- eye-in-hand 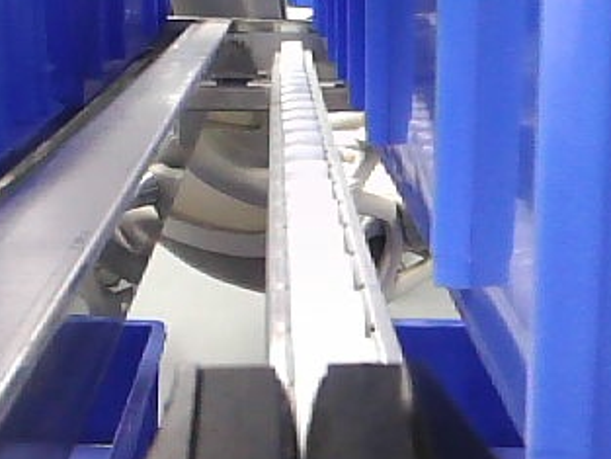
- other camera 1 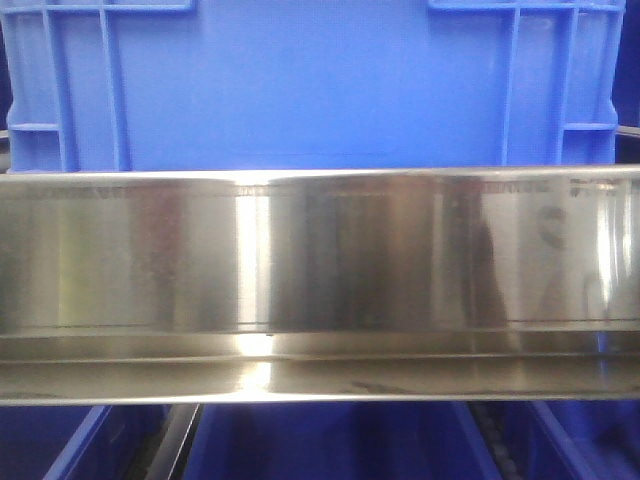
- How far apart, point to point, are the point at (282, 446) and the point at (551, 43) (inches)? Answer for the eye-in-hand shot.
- 4.0 in
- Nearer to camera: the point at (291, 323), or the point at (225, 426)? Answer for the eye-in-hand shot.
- The point at (225, 426)
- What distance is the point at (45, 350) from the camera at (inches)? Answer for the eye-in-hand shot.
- 10.1 in
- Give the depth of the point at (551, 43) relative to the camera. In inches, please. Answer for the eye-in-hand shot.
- 6.6 in
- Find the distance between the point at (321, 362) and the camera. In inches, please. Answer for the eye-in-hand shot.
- 11.8 in
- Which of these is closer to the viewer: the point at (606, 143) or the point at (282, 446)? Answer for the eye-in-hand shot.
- The point at (282, 446)
